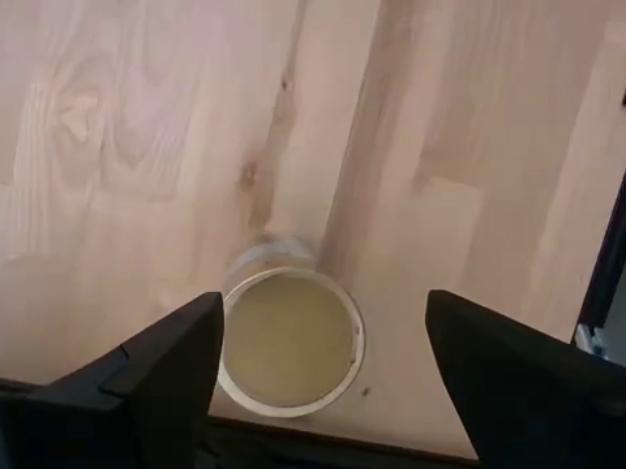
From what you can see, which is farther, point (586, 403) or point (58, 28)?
point (58, 28)

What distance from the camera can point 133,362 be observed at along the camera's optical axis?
0.07 m

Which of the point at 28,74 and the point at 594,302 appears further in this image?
the point at 594,302

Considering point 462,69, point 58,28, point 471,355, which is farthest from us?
point 462,69

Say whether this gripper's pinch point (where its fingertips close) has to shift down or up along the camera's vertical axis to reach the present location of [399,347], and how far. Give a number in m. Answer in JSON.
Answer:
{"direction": "down", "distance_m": 0.054}

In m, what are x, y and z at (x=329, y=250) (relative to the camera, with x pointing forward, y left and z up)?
(0.264, -0.010, -0.010)

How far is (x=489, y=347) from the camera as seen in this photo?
81 mm

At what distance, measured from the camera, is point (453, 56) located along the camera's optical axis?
0.26m

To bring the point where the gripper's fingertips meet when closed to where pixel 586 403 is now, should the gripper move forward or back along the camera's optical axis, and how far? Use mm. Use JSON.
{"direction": "back", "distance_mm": 50}

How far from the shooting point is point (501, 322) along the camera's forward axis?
0.284ft

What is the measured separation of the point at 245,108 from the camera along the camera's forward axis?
245mm

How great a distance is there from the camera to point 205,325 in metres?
0.09

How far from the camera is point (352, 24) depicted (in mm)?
249

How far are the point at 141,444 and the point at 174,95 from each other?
21.4 cm

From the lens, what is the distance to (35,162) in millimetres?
230

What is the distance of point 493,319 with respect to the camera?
8.8 centimetres

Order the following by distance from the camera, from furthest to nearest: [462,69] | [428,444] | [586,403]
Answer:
[428,444] → [462,69] → [586,403]

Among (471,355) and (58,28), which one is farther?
(58,28)

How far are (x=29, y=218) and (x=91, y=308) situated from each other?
0.210 ft

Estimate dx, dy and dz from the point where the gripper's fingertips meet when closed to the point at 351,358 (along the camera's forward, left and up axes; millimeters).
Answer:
(48, -13, -26)

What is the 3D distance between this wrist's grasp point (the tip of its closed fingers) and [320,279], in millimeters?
43

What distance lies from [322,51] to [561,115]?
6.16 inches

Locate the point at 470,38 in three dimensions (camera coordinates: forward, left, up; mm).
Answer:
(261, -94, 118)

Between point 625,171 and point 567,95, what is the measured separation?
0.213 feet

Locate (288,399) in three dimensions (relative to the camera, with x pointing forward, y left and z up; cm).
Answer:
(15.5, 0.9, -6.1)

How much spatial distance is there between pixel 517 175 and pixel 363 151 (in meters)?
0.10

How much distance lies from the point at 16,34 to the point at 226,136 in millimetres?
127
